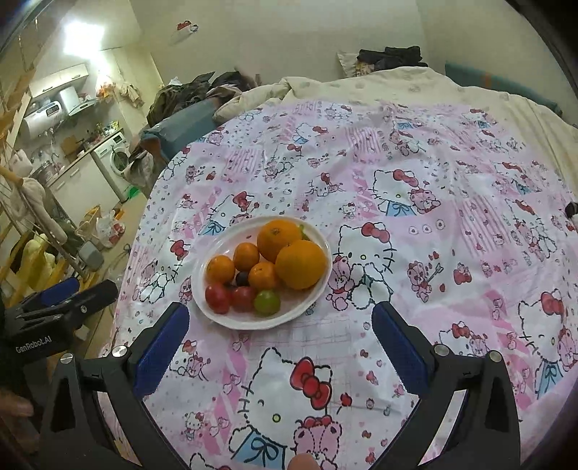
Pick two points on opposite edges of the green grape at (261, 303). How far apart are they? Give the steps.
Real span: about 3.3 cm
Opposite edges: (252, 305), (280, 301)
Apparent span = sqrt((280 - 252)^2 + (305 - 301)^2) = 28 px
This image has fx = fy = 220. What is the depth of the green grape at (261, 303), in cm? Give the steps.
Distance = focal length * real span / apparent span = 220 * 3.3 / 28 = 25.9 cm
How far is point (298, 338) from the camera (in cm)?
23.1
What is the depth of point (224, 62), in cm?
113.5
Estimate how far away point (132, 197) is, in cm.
220.6
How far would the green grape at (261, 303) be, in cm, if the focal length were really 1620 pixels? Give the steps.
Distance = focal length * real span / apparent span = 1620 * 3.3 / 28 = 190.9 cm
